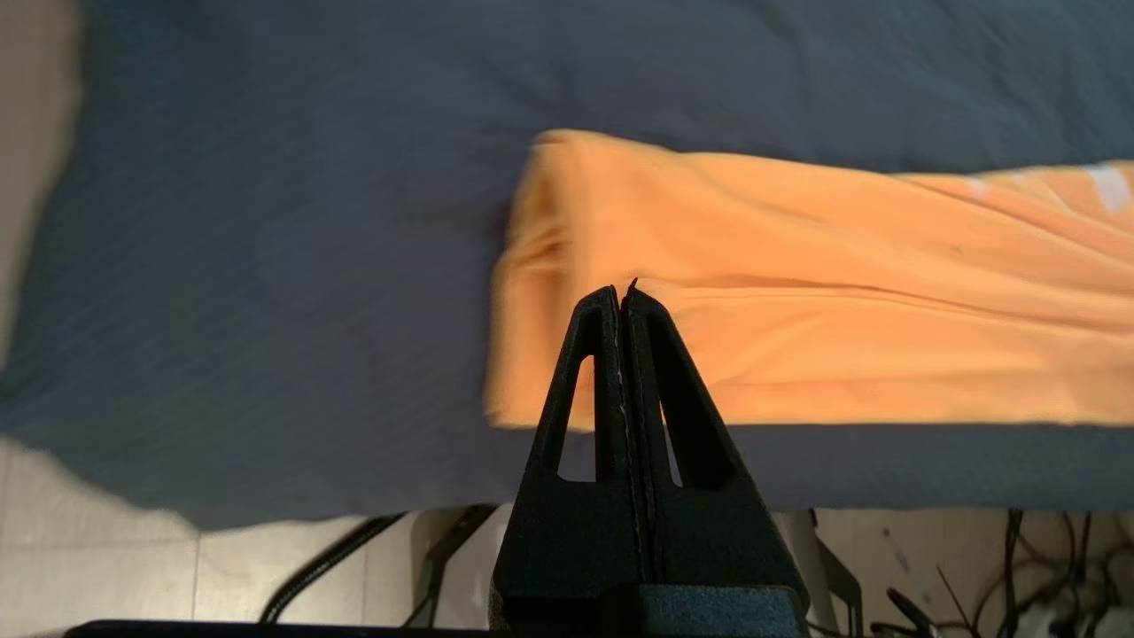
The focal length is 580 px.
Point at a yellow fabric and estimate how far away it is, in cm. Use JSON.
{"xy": [880, 298], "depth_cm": 28.6}
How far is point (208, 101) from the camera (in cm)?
21.6
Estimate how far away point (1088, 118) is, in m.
0.397
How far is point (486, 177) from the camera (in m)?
0.247
